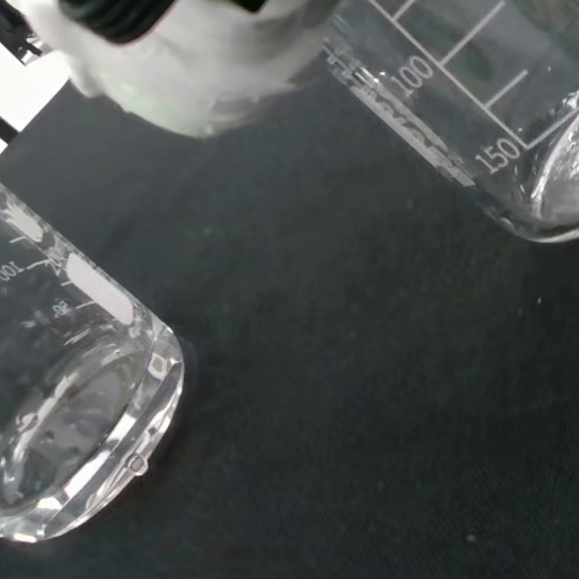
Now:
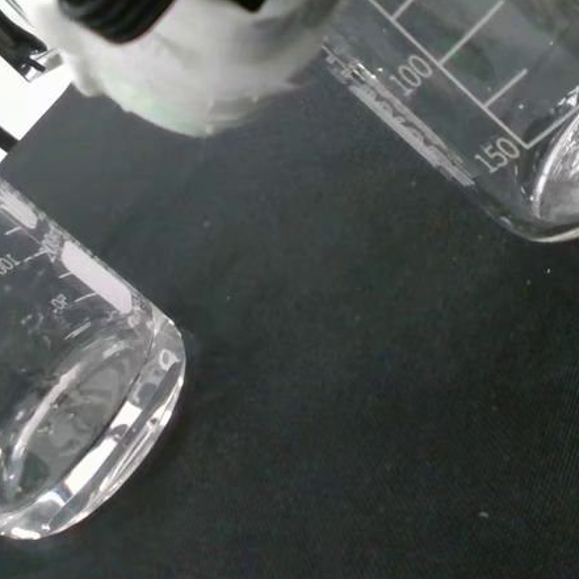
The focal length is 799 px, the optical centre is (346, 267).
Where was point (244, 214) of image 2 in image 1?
[243, 223]
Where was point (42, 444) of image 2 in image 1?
[42, 449]
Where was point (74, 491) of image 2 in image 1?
[70, 496]
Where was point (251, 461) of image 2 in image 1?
[247, 474]
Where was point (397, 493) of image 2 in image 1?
[388, 512]
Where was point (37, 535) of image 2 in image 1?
[34, 538]
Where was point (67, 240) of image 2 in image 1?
[71, 252]
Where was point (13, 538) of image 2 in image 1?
[12, 541]
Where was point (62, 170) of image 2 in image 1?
[61, 165]
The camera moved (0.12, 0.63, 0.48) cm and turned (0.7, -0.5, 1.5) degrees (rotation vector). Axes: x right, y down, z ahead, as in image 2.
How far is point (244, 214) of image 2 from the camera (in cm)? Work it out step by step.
In image 1: (243, 223)
Lens distortion: small
With the camera's turn undone = (243, 223) rotated by (-0.7, 0.5, -1.5) degrees = (249, 235)
Disparity in y = 235 - 214 = 21 px
Pixels from centre = 235 - 267 = -32 px
Depth = (focal length * move down - pixels from centre * move ahead) / disparity = (799 * 0.63 - (-32) * 0.48) / 21 = (503.37 - (-15.36)) / 21 = 518.73 / 21 = 24.7 cm
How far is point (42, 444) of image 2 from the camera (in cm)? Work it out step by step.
In image 1: (42, 449)
Lens distortion: small
With the camera's turn undone = (42, 449) rotated by (-0.7, 0.5, -1.5) degrees = (54, 466)
Disparity in y = 466 - 444 = 22 px
Pixels from centre = 466 - 267 = 199 px
Depth = (focal length * move down - pixels from centre * move ahead) / disparity = (799 * 0.63 - 199 * 0.48) / 22 = (503.37 - 95.52) / 22 = 407.85 / 22 = 18.5 cm
